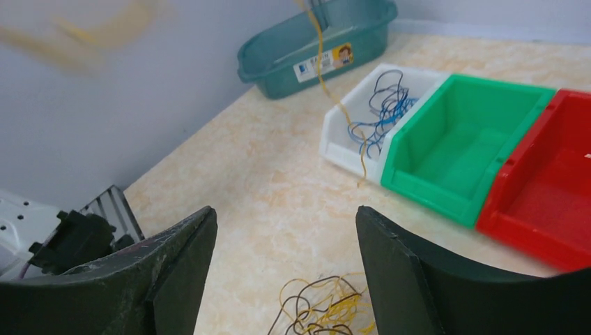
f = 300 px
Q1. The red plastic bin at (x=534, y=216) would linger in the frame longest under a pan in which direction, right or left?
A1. right

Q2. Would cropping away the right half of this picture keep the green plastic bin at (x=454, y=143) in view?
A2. no

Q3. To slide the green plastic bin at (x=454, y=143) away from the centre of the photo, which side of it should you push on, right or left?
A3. left

